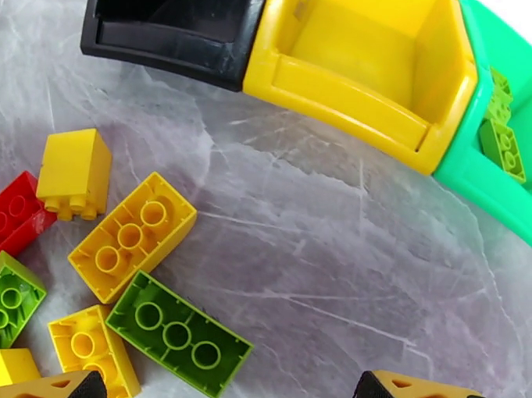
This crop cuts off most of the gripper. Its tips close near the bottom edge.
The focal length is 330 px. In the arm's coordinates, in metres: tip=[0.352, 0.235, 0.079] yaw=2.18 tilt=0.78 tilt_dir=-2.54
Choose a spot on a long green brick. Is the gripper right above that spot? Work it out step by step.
Long green brick: at (179, 332)
Going straight down, the gripper lands at: (232, 372)
Offset right in the picture ≈ -0.024 m
Offset up in the picture ≈ 0.018 m
Picture right, in the arm's axes = (cos(yaw), sin(yaw)) = (cos(2.18), sin(2.18)) = (-0.572, 0.820)
Picture up, in the arm's axes = (-sin(yaw), cos(yaw)) = (-0.820, -0.572)
Move = offset right × picture right + offset up × picture up = -0.024 × (-0.572, 0.820) + 0.018 × (-0.820, -0.572) = (-0.001, -0.030) m
New position = tip + move = (0.352, 0.235) + (-0.001, -0.030) = (0.351, 0.205) m
Distance to move = √((-0.001)² + (-0.030)²) = 0.030 m
Lined up (within 0.02 m)? 0.030 ≥ 0.02, so no
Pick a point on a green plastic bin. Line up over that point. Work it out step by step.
Green plastic bin: at (485, 176)
Going straight down, the gripper lands at: (232, 372)
Offset right in the picture ≈ 0.150 m
Offset up in the picture ≈ 0.091 m
Picture right, in the arm's axes = (cos(yaw), sin(yaw)) = (cos(2.18), sin(2.18)) = (-0.572, 0.820)
Picture up, in the arm's axes = (-sin(yaw), cos(yaw)) = (-0.820, -0.572)
Move = offset right × picture right + offset up × picture up = 0.150 × (-0.572, 0.820) + 0.091 × (-0.820, -0.572) = (-0.160, 0.071) m
New position = tip + move = (0.352, 0.235) + (-0.160, 0.071) = (0.192, 0.306) m
Distance to move = √((-0.160)² + 0.071²) = 0.175 m
Already lined up (within 0.02 m)? 0.175 ≥ 0.02, so no
